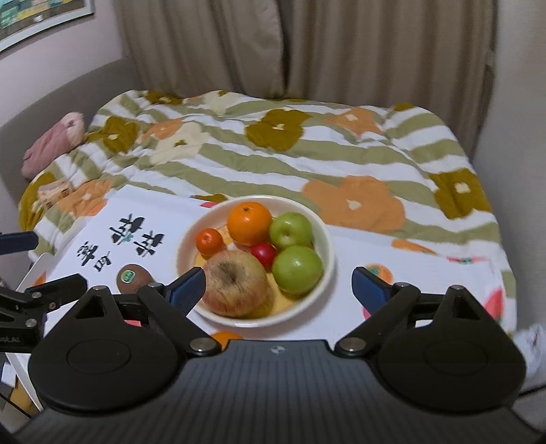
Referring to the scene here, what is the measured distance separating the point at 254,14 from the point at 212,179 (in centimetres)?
79.8

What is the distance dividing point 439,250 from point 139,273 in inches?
23.64

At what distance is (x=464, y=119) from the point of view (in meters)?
0.984

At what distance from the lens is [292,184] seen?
73.1cm

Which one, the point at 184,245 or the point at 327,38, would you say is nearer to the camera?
the point at 184,245

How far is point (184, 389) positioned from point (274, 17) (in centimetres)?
120.2

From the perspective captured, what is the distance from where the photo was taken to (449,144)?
2.504 ft

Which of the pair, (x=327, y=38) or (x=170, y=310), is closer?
(x=170, y=310)

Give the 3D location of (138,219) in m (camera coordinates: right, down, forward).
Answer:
(-0.249, 0.015, 0.412)

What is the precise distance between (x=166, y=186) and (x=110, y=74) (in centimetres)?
109.9

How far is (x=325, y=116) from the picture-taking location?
103.4cm

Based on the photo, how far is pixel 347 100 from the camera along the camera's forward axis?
1205mm

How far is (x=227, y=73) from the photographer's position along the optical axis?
1.254 meters

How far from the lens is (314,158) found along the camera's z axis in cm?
80.7

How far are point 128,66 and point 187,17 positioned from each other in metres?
0.571

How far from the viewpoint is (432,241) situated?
0.535 meters

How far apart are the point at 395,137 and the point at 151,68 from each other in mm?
1543

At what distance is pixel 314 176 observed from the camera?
758 mm

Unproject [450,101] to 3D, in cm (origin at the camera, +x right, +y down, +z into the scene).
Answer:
(89.0, -55.9, 98.1)

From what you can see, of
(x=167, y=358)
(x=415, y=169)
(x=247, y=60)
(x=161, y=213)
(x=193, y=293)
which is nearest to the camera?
(x=167, y=358)

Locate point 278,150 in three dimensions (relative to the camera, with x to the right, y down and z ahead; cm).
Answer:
(0.7, -21.5, 88.5)

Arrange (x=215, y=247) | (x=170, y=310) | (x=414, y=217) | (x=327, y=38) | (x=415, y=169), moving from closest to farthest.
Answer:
(x=170, y=310) → (x=215, y=247) → (x=414, y=217) → (x=415, y=169) → (x=327, y=38)

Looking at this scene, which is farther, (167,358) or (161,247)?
(161,247)
